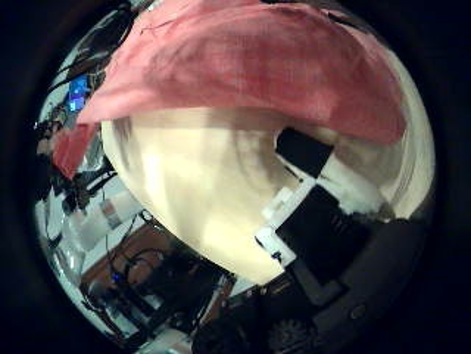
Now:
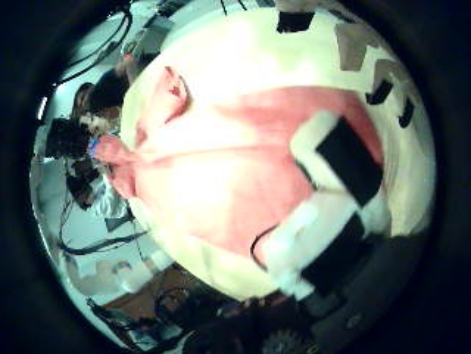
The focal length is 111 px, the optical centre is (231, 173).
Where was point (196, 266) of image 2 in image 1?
[165, 203]
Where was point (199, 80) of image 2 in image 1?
out of view
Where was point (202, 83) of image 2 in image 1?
out of view
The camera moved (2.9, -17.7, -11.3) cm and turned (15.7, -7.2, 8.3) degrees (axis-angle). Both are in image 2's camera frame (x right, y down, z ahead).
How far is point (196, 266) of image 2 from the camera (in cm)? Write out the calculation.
Same point in image 1: (165, 203)
Lens distortion: too large to triangulate
Depth ≈ 27.7 cm
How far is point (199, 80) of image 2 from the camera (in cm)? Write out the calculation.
Same point in image 1: out of view, so can't triangulate
Depth ≈ 14.8 cm
